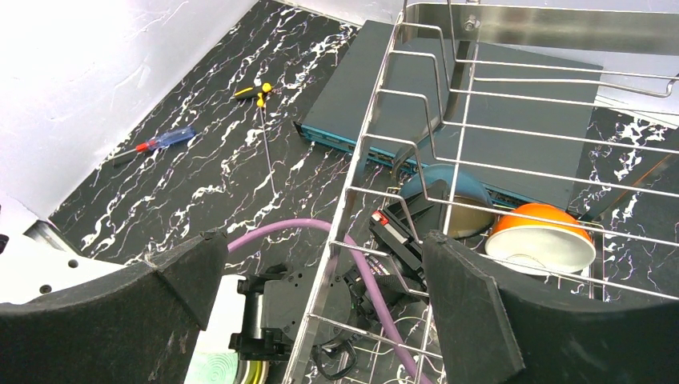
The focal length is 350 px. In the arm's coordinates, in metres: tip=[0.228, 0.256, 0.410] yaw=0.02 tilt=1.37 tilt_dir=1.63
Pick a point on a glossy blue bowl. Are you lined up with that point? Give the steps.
Glossy blue bowl: pixel (472, 220)
Going straight down, the gripper lands at: (365, 307)
Gap right in the picture ≈ 0.132 m
Gap up in the picture ≈ 0.128 m
Picture right, in the arm's axes = (cos(yaw), sin(yaw)) = (cos(0.02), sin(0.02)) = (1.000, 0.020)
Picture up, in the arm's axes = (-sin(yaw), cos(yaw)) = (-0.020, 1.000)
Move = gap right × picture right + gap up × picture up = 0.132 × (1.000, 0.020) + 0.128 × (-0.020, 1.000) = (0.129, 0.131) m
Target = tip + move = (0.228, 0.256) + (0.129, 0.131) = (0.357, 0.387) m
Distance to move = √(0.129² + 0.131²) = 0.184 m
Lined up (within 0.02 m)? 0.184 ≥ 0.02, so no
